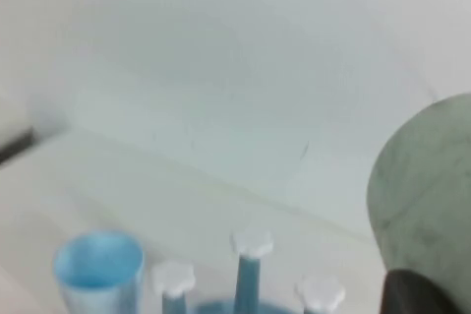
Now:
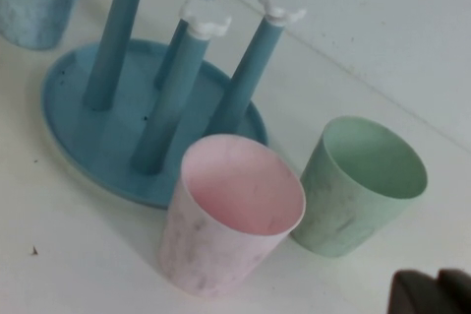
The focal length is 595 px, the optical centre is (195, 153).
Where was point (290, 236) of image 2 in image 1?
out of view
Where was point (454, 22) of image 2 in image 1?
out of view
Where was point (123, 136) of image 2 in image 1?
out of view
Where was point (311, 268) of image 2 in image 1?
out of view
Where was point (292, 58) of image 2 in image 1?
[370, 269]
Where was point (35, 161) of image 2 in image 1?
out of view
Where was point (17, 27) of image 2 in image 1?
out of view
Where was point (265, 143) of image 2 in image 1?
out of view
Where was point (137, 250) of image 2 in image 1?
out of view
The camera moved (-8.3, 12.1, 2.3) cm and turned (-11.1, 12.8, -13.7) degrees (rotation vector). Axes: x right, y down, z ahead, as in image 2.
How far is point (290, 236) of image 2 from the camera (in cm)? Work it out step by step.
Same point in image 1: out of view, so can't triangulate
Depth ≈ 45.2 cm
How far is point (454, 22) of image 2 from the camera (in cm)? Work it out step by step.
Same point in image 1: out of view, so can't triangulate
Depth ≈ 58.3 cm
